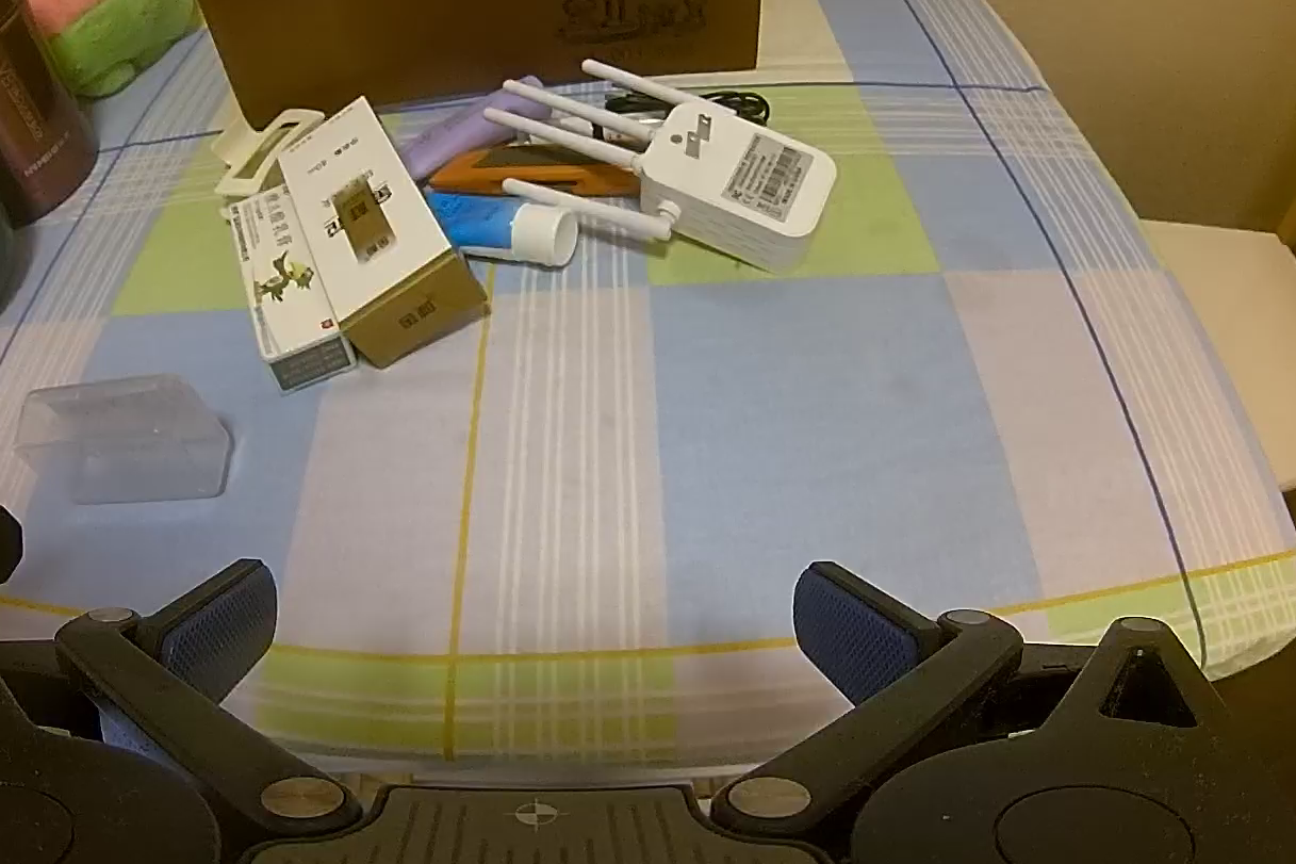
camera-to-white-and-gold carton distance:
34.1 centimeters
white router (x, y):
(x=751, y=184)
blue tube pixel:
(x=506, y=227)
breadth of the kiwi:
Not in this picture
